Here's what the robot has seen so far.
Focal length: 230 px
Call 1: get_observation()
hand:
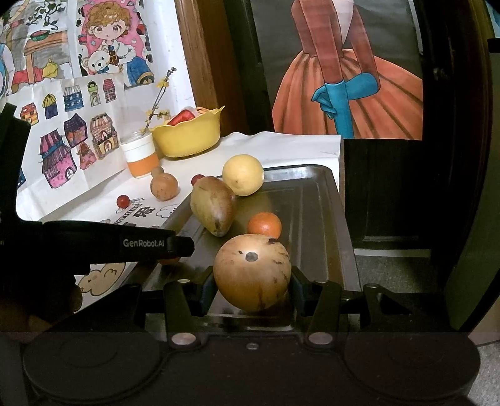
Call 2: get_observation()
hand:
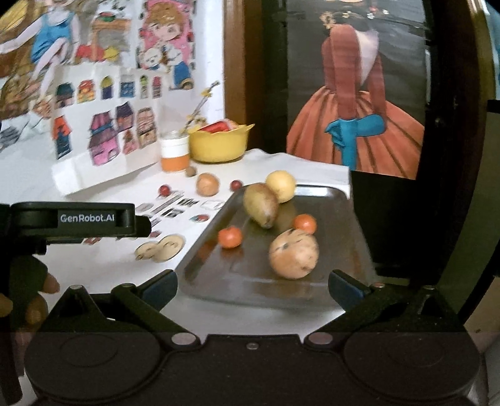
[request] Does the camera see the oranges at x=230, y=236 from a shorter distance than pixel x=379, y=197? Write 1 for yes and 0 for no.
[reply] 1
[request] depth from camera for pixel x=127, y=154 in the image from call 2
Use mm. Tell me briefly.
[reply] Close to 474 mm.
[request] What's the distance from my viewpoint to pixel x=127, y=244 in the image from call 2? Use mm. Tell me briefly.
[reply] Close to 292 mm.
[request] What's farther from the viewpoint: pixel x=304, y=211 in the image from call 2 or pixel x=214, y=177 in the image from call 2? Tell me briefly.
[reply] That's pixel x=214, y=177 in the image from call 2.
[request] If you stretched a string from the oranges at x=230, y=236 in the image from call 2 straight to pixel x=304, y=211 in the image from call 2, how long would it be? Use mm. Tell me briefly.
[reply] Approximately 148 mm.
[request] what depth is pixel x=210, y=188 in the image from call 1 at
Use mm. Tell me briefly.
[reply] Somewhere near 247 mm.
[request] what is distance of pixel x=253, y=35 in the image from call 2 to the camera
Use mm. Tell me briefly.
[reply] About 676 mm.
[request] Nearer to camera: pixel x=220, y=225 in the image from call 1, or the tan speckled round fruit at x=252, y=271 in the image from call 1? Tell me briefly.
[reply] Closer: the tan speckled round fruit at x=252, y=271 in the image from call 1
